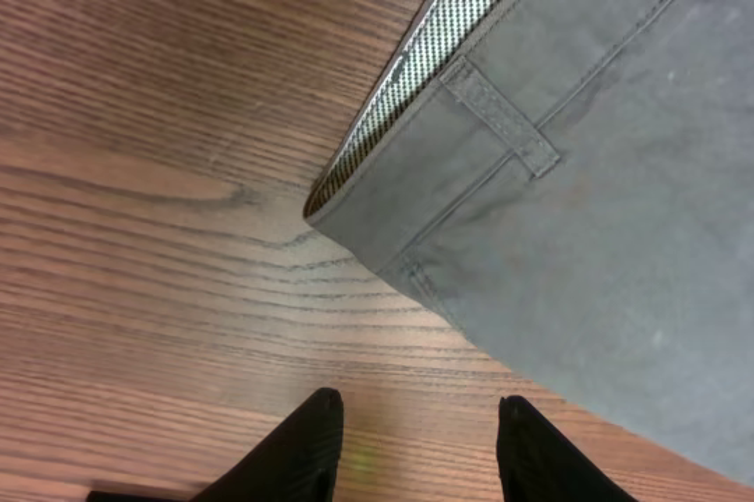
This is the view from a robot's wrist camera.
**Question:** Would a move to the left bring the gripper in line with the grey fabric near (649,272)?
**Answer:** no

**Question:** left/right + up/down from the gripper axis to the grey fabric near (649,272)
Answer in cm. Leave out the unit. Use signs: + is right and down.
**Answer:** (10.1, 2.4)

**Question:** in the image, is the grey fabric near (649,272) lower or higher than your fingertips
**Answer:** higher

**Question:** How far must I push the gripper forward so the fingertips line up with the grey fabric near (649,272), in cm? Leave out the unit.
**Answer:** 10.6

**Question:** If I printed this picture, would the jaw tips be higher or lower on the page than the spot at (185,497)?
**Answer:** higher

